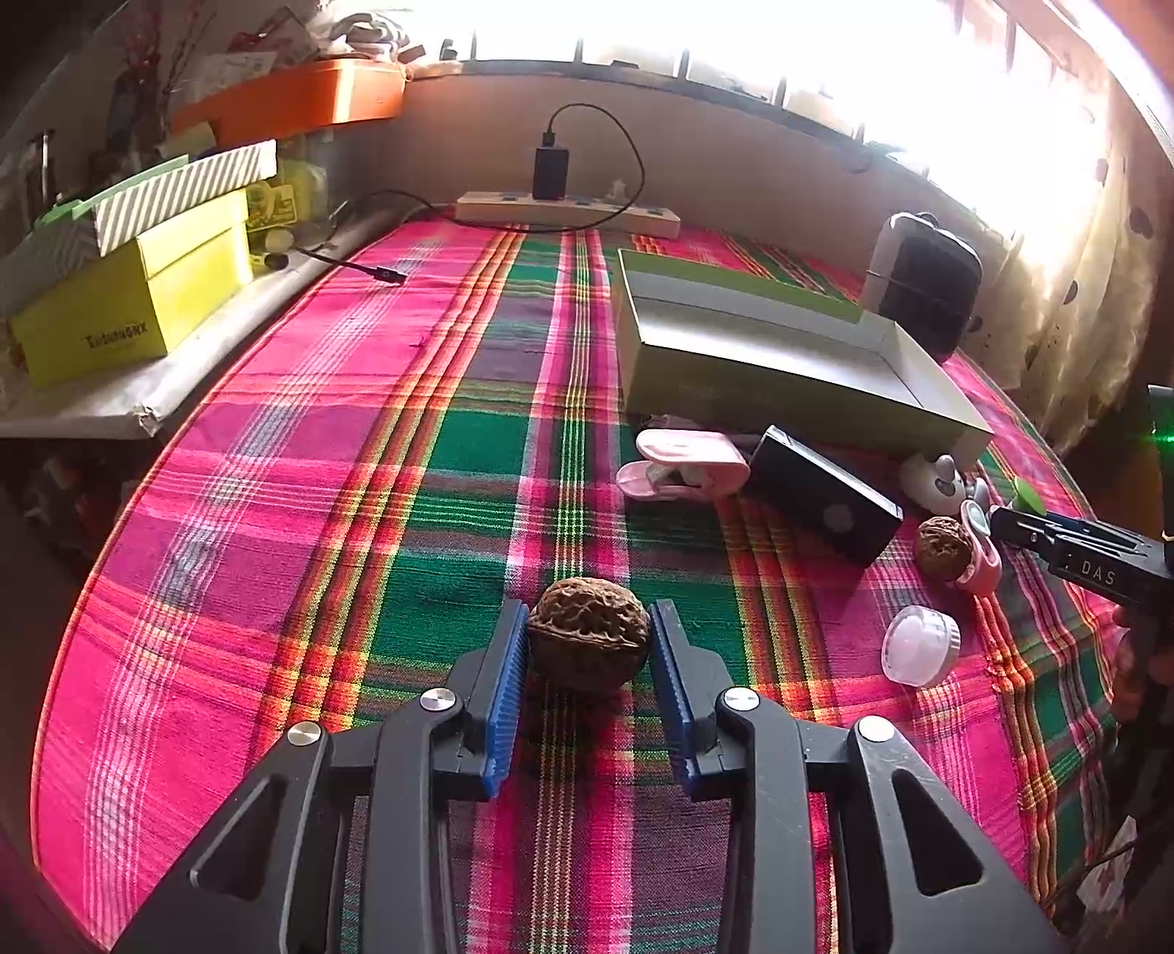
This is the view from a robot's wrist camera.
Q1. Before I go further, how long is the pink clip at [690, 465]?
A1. 4.6 cm end to end.

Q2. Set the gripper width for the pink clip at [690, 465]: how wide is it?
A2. About 2.6 cm.

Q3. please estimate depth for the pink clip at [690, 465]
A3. I'd say 15.9 cm.

